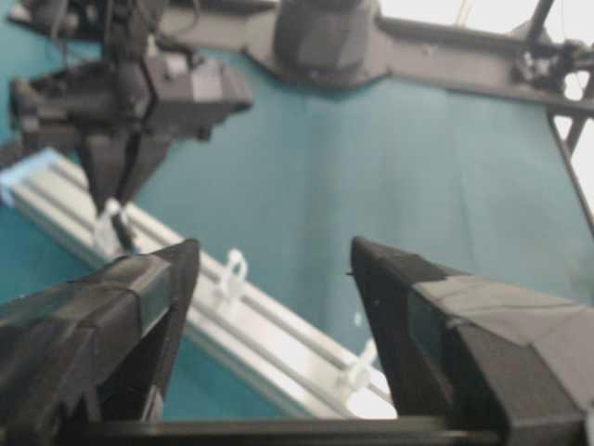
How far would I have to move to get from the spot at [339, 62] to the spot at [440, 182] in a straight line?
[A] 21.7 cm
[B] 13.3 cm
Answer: [A] 21.7 cm
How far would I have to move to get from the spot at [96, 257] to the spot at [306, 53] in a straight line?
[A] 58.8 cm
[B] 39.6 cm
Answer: [B] 39.6 cm
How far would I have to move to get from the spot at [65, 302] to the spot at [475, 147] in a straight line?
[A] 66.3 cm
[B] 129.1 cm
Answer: [A] 66.3 cm
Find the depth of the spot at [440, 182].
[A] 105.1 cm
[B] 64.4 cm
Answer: [B] 64.4 cm
